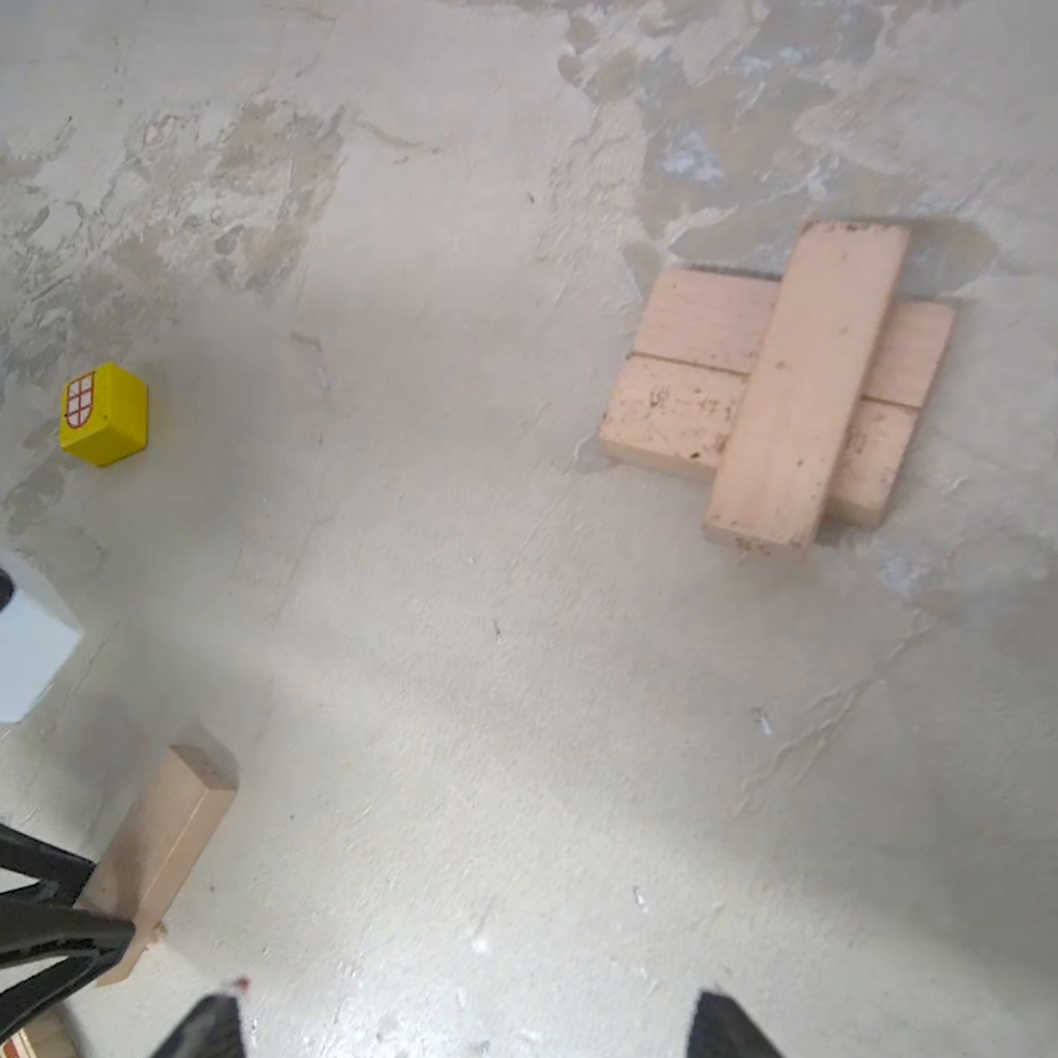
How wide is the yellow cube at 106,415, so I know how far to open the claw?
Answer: 3.3 cm
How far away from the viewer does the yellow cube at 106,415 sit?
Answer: 28.9 cm
